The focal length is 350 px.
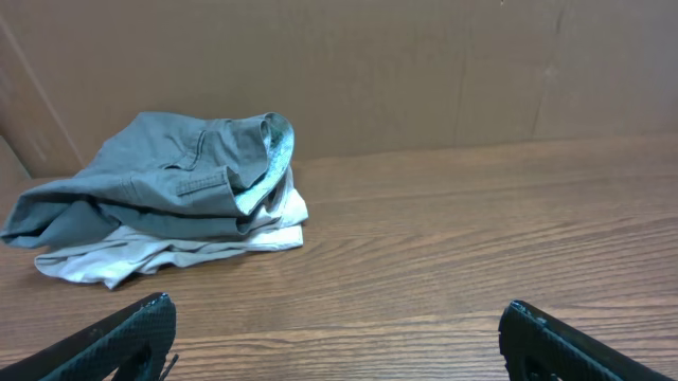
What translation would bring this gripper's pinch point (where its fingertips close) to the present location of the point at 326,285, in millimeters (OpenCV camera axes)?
(-12, 60, 248)

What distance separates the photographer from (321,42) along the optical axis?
1.704 ft

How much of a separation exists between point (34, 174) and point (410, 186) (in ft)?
2.158

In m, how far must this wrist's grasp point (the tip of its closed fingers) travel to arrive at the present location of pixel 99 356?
0.054

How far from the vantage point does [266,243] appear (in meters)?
0.389

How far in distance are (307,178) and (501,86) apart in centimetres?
36.0

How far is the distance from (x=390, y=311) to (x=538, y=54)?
49.4 cm

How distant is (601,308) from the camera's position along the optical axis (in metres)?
0.299

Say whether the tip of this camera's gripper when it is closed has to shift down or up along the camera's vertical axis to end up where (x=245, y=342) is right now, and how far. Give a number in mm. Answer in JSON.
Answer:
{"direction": "down", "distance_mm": 94}

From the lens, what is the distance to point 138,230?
0.357 metres

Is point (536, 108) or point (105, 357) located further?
point (536, 108)

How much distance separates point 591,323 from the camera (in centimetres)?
28.7

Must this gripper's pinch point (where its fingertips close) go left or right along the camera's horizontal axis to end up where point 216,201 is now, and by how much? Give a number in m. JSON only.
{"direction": "left", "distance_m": 0.116}

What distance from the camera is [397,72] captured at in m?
0.551

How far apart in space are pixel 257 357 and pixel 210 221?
138 millimetres

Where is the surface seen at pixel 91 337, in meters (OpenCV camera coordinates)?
(-0.049, 0.029, 0.067)

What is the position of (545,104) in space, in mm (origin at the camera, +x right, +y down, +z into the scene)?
(359, -153, 598)

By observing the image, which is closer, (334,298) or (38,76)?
(334,298)

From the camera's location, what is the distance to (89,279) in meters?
0.356

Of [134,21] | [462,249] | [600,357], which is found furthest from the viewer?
[134,21]

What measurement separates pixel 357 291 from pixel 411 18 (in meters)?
0.407

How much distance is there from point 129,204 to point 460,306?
1.104 ft

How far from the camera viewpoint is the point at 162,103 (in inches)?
21.73

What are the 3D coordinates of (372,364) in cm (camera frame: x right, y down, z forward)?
(2.5, 13.5, 26.6)

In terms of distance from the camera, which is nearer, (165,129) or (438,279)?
(438,279)

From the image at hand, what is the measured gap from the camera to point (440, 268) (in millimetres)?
356

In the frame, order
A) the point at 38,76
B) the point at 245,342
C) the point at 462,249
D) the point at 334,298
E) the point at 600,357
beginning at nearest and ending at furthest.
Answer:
1. the point at 600,357
2. the point at 245,342
3. the point at 334,298
4. the point at 462,249
5. the point at 38,76
